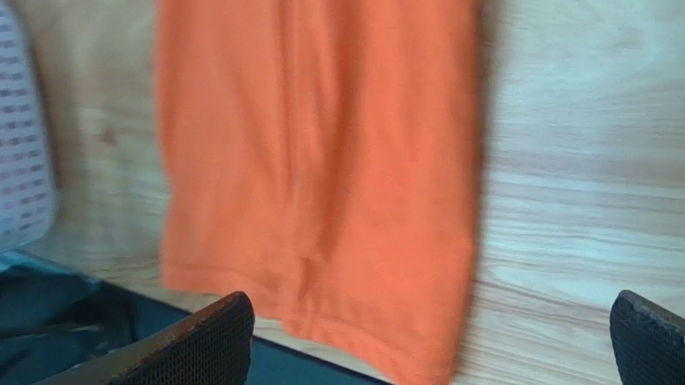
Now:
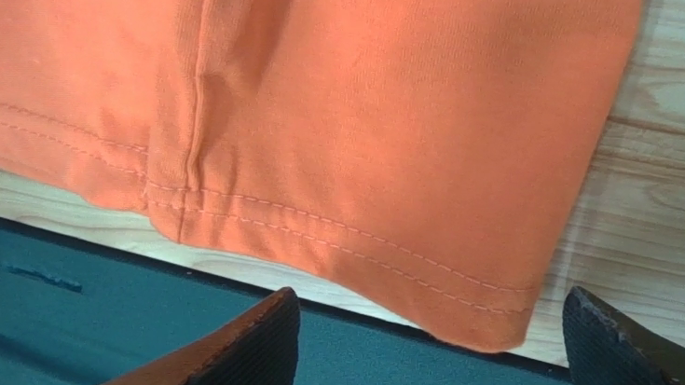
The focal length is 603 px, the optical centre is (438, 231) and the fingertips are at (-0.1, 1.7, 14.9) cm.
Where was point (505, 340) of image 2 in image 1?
out of view
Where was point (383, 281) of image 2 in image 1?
[381, 358]
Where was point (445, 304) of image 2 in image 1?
[407, 371]
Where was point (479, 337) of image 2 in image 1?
out of view
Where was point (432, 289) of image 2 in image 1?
[404, 365]
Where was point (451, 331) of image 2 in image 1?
out of view
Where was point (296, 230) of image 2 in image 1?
[345, 331]
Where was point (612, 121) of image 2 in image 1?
[478, 282]
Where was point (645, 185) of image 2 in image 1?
[495, 313]
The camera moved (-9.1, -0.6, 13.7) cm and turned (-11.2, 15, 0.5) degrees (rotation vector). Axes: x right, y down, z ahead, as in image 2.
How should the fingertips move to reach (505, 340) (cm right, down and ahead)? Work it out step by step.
Same point in image 1: out of view, so can't triangulate
Depth: about 15.1 cm
Right of the camera = (x - centre x) * depth / focal length = (505 - 438) * 15.1 / 603 = 1.7 cm
Down from the camera = (y - centre y) * depth / focal length = (340 - 231) * 15.1 / 603 = 2.7 cm
Offset = (right, down, depth) - fingertips = (1.7, 2.7, 15.1) - (-0.1, 1.7, 14.9) = (1.8, 1.0, 0.2) cm
Is that point where the fingertips would close? yes
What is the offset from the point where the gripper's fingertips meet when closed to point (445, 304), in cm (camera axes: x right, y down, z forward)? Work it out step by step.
Same point in image 1: (407, 371)
Lens distortion: small
Corrected for the turn = (407, 371) rotated by (11.2, -15, -0.5) degrees = (246, 255)
Parallax in x = 246 - 445 = -199 px
Pixels from centre = 246 - 438 = -192 px
Depth = (focal length * move right - pixels from centre * move ahead) / parallax = (603 * (-9.1) - (-192) * 13.7) / (-199) = (-5487.3 - (-2630.4)) / (-199) = -2856.9 / (-199) = 14.4 cm
Right of the camera = (x - centre x) * depth / focal length = (445 - 438) * 14.4 / 603 = 0.2 cm
Down from the camera = (y - centre y) * depth / focal length = (304 - 231) * 14.4 / 603 = 1.7 cm
Offset = (right, down, depth) - fingertips = (0.2, 1.7, 14.4) - (-0.1, 1.7, 14.9) = (0.3, 0.0, -0.5) cm
Is that point where the fingertips would close? yes
